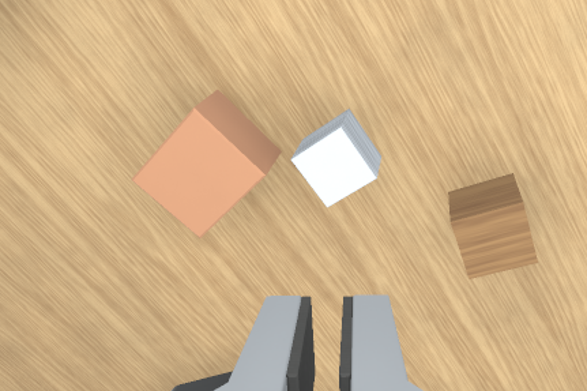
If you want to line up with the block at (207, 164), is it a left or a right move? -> left
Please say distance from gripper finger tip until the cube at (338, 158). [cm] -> 11.3
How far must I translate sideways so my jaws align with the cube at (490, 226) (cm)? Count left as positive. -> -6.4
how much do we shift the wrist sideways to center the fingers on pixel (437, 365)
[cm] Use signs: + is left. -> -5.4
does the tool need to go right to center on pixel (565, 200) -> Yes.
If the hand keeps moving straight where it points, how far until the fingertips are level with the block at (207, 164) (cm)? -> 11.5
